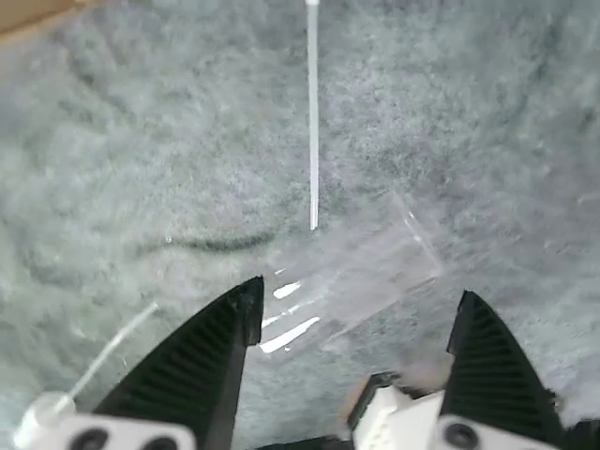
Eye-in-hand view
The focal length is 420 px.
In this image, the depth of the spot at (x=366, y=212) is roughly 19.9cm.
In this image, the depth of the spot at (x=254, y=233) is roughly 20.0cm.
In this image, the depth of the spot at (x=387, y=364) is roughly 25.2cm.
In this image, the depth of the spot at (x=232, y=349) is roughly 10.3cm.
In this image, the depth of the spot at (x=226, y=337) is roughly 10.5cm.
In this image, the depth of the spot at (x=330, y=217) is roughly 19.9cm.
